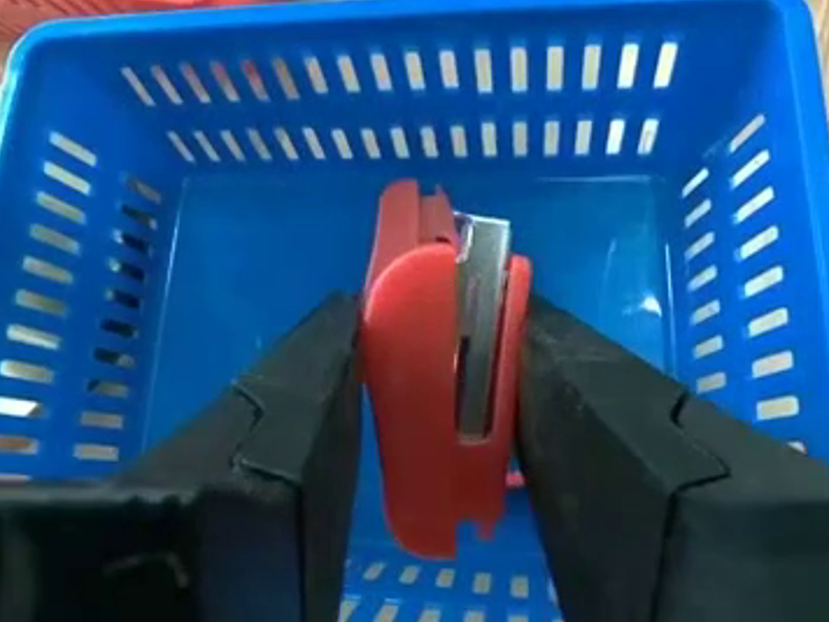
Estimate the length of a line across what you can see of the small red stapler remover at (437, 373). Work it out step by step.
Real size ≈ 4.4 cm
Endpoints: (416, 554), (457, 214)
Apparent size = √((457 − 416)² + (554 − 214)²) = 342 px
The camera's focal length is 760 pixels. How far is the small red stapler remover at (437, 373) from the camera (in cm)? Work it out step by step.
Depth = focal length × real size / apparent size = 760 × 4.4 / 342 = 9.8 cm
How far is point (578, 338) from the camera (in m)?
0.089
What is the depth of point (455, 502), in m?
0.095
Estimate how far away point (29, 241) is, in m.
0.152
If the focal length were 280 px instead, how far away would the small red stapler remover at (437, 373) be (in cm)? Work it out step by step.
Depth = focal length × real size / apparent size = 280 × 4.4 / 342 = 3.6 cm
